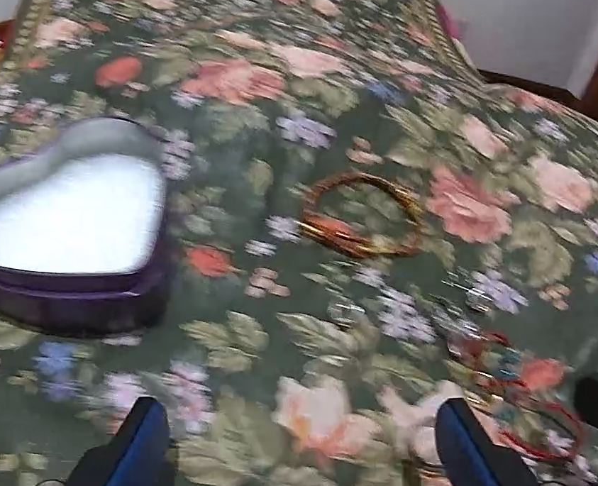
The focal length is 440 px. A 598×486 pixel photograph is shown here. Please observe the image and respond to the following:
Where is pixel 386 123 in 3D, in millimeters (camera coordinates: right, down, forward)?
(54, -75, 261)

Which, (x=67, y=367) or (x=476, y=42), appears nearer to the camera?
(x=67, y=367)

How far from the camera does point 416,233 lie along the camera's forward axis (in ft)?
0.745

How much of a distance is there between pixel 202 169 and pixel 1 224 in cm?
10.5

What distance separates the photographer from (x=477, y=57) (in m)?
1.782

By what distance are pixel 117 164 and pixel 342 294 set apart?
0.116 meters

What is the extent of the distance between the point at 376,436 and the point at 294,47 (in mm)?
280

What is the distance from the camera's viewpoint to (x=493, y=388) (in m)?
0.168

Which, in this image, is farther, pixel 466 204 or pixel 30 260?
pixel 466 204

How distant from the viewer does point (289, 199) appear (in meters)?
0.222

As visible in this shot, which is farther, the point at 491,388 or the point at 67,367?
the point at 491,388

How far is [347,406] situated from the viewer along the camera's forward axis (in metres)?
0.150

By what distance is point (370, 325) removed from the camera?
0.178 m

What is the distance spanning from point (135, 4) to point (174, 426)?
1.946 feet

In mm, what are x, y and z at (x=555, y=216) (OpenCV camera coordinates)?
(151, -19, 226)

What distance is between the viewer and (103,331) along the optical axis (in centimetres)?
15.3

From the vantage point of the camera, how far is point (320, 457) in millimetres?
135
